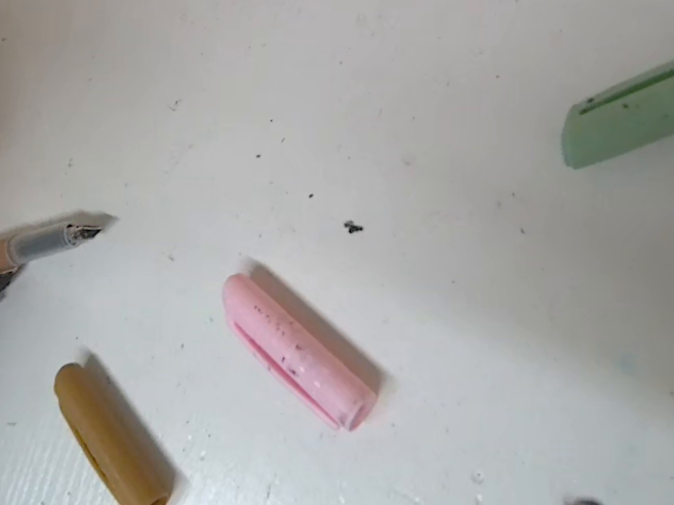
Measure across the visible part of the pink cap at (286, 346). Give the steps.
Real size ≈ 5.7 cm
Edge pixels: (224, 288), (362, 418)
Size in pixels = √((362 - 224)² + (418 - 288)²) = 190 px
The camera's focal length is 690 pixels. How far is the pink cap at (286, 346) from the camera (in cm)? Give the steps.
Depth = focal length · real size / size in pixels = 690 · 5.7 / 190 = 20.7 cm
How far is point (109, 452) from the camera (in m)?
0.231
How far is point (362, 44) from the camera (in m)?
0.234
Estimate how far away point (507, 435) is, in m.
0.188
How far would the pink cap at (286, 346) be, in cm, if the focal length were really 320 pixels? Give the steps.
Depth = focal length · real size / size in pixels = 320 · 5.7 / 190 = 9.6 cm
